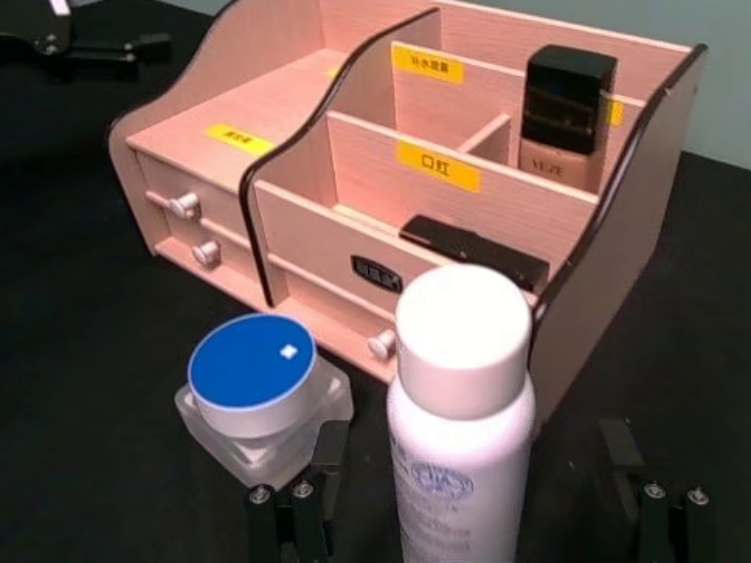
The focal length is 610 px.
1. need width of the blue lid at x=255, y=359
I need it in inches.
about 2.0 in
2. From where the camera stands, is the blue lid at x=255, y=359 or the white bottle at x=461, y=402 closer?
the white bottle
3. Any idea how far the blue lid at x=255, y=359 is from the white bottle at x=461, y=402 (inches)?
about 5.3 in
